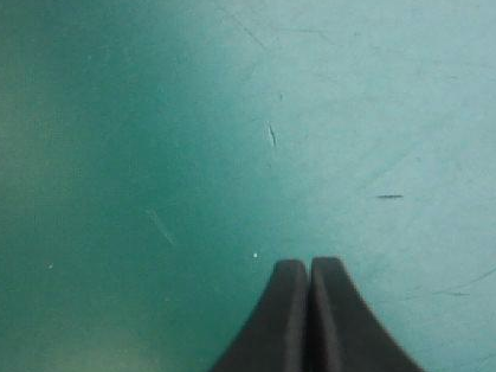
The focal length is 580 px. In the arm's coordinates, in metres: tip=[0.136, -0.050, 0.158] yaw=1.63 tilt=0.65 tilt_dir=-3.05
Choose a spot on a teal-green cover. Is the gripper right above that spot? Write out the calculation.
Teal-green cover: pixel (464, 71)
Spot straight below the gripper: (317, 311)
Error right in the image ≈ 0.060 m
Error up in the image ≈ 0.088 m
Image right, in the arm's axes = (cos(yaw), sin(yaw)) = (cos(1.63), sin(1.63)) = (-0.059, 0.998)
Image up, in the arm's axes = (-sin(yaw), cos(yaw)) = (-0.998, -0.059)
Move = error right * image right + error up * image up = 0.060 * (-0.059, 0.998) + 0.088 * (-0.998, -0.059) = (-0.091, 0.055) m
New position = tip + move = (0.136, -0.050) + (-0.091, 0.055) = (0.045, 0.005) m
Distance to move = sqrt((-0.091)^2 + 0.055^2) = 0.106 m
Lined up (within 0.02 m)? 0.106 >= 0.02, so no
